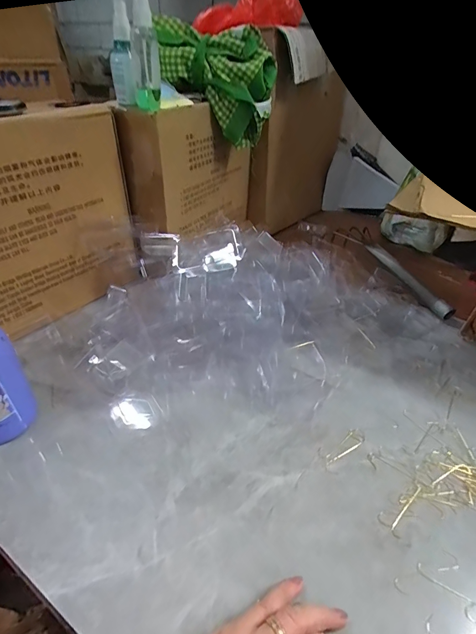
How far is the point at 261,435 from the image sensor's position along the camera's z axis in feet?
1.344

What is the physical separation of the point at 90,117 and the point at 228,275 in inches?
11.32

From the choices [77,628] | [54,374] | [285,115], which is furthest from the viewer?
[285,115]

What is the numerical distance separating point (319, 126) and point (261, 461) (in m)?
0.777

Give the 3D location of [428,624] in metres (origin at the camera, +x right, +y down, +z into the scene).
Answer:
(0.145, 0.234, 0.277)

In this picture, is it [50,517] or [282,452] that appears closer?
[50,517]

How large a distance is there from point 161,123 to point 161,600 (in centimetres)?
54.3

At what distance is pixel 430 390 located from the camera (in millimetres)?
472

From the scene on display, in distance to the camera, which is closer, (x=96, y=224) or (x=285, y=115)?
(x=96, y=224)

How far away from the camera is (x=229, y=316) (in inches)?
19.40

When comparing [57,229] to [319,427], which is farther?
[57,229]

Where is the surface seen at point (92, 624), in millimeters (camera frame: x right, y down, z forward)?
(-108, 229, 271)

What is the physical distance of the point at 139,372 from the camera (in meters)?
0.459

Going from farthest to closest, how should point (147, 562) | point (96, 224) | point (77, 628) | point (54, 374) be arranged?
1. point (96, 224)
2. point (54, 374)
3. point (147, 562)
4. point (77, 628)

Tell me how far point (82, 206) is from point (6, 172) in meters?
0.106

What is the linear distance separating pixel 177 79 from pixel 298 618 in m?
0.702

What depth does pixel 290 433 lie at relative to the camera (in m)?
0.410

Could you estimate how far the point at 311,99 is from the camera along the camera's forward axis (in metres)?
0.790

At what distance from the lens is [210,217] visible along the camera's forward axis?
695 mm

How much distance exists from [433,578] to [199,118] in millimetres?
636

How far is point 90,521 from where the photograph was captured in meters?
0.330

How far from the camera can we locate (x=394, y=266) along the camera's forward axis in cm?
68.8

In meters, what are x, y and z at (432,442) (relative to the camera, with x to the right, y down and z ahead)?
(0.216, 0.140, 0.406)
